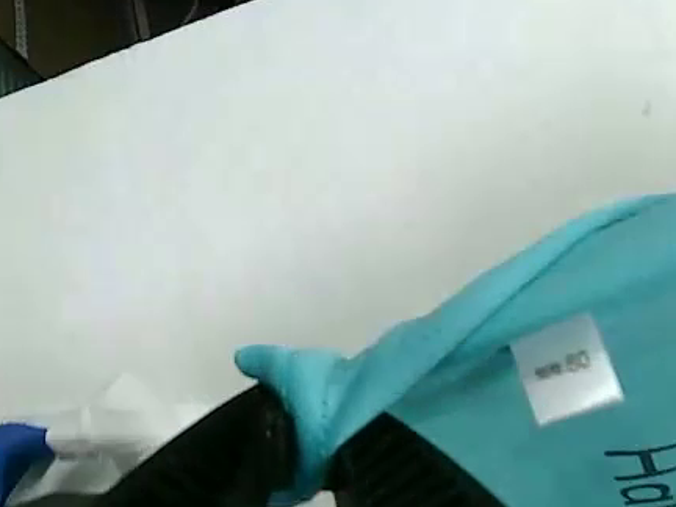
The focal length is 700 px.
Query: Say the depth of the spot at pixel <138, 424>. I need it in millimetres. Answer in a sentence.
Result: The spot at pixel <138, 424> lies at roughly 293 mm from the camera.
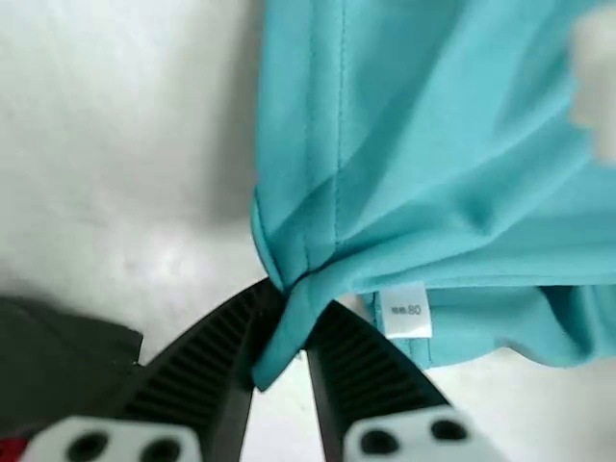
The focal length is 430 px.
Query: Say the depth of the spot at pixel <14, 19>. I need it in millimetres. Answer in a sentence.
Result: The spot at pixel <14, 19> lies at roughly 129 mm from the camera.
